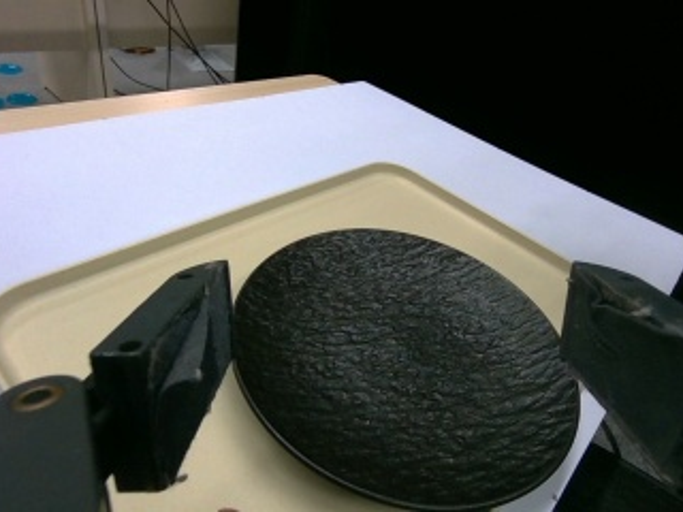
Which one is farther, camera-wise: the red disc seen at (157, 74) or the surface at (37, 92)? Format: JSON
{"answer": null}
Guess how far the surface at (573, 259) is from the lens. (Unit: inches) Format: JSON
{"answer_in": 16.9}
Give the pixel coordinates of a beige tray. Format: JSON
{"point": [69, 297]}
